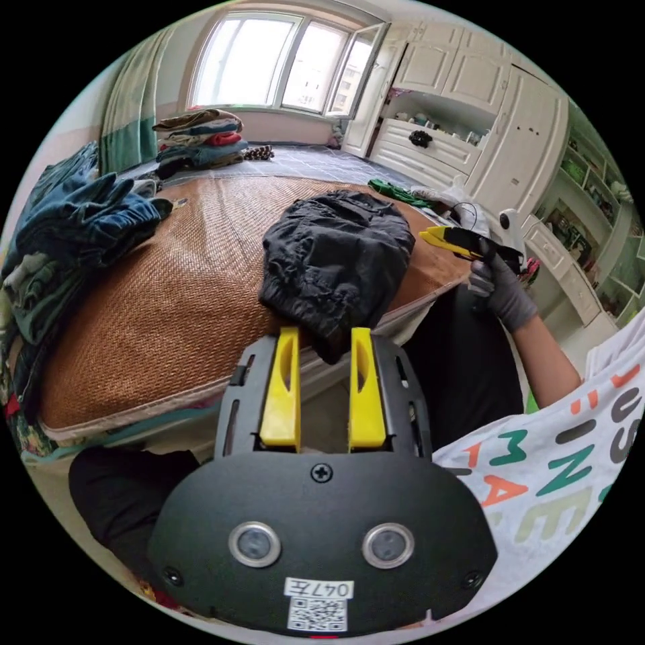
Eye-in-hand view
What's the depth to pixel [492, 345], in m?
It's 0.301 meters away.

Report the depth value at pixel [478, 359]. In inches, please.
11.7 inches or so.

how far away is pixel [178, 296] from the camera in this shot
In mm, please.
It's roughly 194 millimeters from the lens.

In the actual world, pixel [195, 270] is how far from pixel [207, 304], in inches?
Close to 2.7 inches.

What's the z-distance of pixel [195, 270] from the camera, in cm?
Somewhere near 22.3 centimeters.

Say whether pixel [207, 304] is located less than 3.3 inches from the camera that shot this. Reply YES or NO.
NO.

